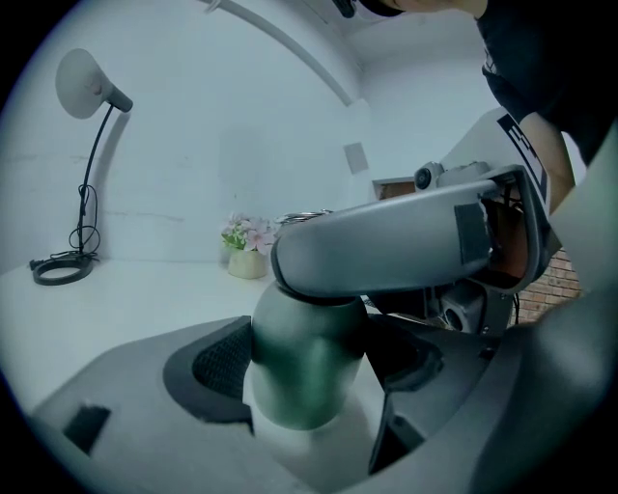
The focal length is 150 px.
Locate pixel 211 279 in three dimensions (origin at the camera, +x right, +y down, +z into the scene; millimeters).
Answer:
(-253, 83, 330)

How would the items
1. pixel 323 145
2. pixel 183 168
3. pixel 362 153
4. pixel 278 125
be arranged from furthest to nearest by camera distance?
pixel 362 153 > pixel 323 145 > pixel 278 125 > pixel 183 168

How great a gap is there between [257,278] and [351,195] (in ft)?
3.161

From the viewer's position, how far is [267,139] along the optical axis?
1.819 ft

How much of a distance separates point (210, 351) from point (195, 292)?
0.270m

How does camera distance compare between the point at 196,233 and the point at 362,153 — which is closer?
the point at 196,233

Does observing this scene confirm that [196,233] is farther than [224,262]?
No

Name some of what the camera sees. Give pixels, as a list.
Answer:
- bottle (300,396)

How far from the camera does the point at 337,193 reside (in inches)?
38.54

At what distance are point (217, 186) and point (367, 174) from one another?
102.9cm

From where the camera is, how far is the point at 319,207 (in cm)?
85.3

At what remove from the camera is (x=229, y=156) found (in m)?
0.456

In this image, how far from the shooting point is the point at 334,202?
0.961 meters

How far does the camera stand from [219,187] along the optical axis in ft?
1.493

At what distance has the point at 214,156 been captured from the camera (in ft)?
1.373

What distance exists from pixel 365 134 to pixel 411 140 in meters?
0.364

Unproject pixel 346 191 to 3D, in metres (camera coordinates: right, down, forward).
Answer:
(0.277, -0.430, 1.059)

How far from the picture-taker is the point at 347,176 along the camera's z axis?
105.0cm
